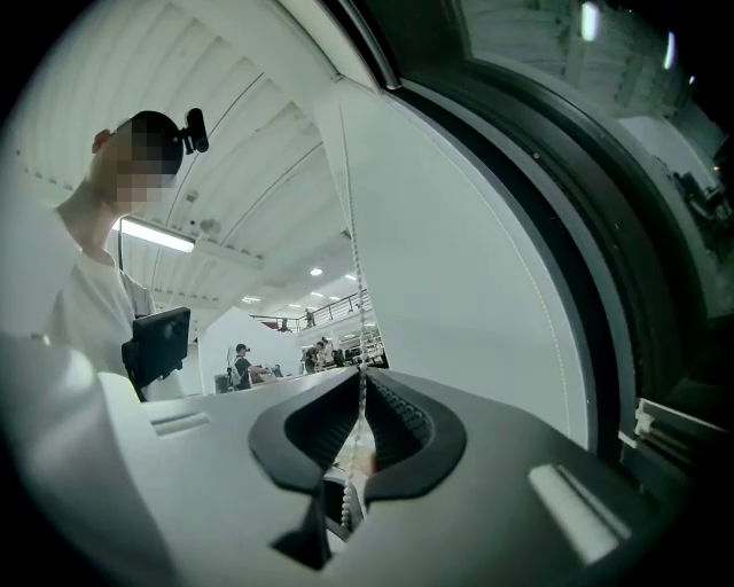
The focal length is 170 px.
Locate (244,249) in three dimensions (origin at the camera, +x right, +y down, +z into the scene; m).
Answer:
(-1.603, -0.496, 2.001)

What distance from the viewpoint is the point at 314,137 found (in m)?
1.093

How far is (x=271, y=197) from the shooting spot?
1487 millimetres

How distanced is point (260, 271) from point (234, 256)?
43.1 centimetres

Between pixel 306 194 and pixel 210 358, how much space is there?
4434mm

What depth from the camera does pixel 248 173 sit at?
117.3 cm

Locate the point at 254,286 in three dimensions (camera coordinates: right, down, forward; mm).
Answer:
(-1753, -9, 2445)

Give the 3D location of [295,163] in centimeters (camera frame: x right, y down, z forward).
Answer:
(-60.9, -107.0, 125.2)

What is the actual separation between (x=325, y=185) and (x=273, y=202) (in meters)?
0.556

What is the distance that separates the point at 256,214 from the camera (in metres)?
1.599

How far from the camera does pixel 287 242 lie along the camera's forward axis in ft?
6.866

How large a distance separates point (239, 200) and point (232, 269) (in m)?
1.334

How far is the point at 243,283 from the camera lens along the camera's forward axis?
2.454 m

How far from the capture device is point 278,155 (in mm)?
1134

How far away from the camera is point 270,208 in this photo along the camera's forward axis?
1.592 m

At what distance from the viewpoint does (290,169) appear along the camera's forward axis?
1.288 metres

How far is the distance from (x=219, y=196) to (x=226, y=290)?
6.799 ft
